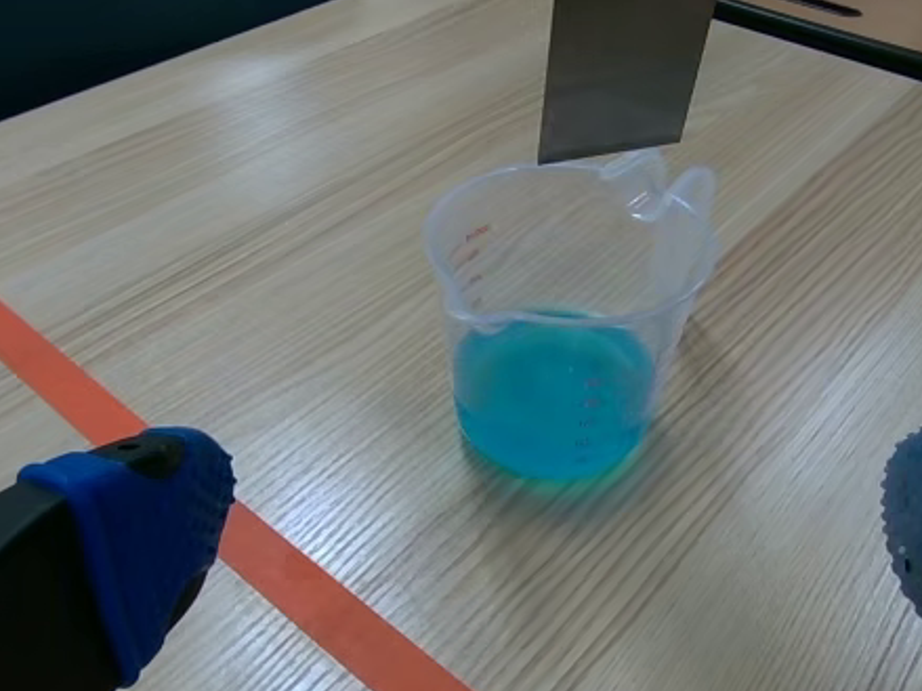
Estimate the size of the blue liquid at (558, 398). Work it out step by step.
Real size: about 7.1 cm
Endpoints: (456, 409), (651, 389)
Size in the image = sqrt((651 - 456)^2 + (409 - 389)^2) = 196 px
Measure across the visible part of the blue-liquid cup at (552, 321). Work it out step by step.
Real size: about 8.0 cm
Endpoints: (448, 334), (690, 305)
Size in the image = sqrt((690 - 448)^2 + (334 - 305)^2) = 244 px
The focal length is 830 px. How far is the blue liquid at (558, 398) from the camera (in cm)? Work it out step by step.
Distance from the camera = focal length * real size / size in the image = 830 * 7.1 / 196 = 30.1 cm
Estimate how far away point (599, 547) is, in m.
0.29
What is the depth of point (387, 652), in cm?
26.4
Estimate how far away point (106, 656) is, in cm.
9.2
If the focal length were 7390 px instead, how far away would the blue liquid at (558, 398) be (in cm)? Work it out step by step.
Distance from the camera = focal length * real size / size in the image = 7390 * 7.1 / 196 = 267.7 cm
